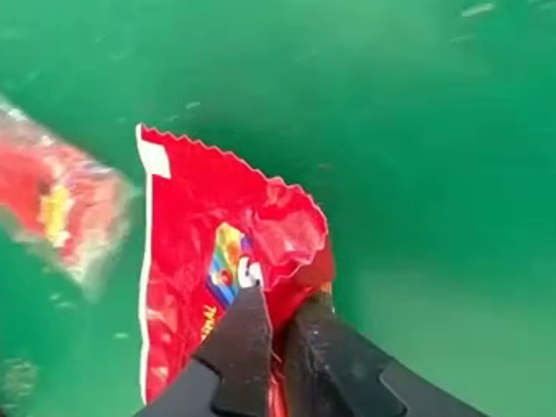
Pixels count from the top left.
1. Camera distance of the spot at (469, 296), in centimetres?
11.3 cm
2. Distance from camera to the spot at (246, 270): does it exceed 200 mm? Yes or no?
No
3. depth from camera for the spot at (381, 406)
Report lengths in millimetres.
63 mm
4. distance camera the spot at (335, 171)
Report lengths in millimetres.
116 mm
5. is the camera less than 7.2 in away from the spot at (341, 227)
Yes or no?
Yes
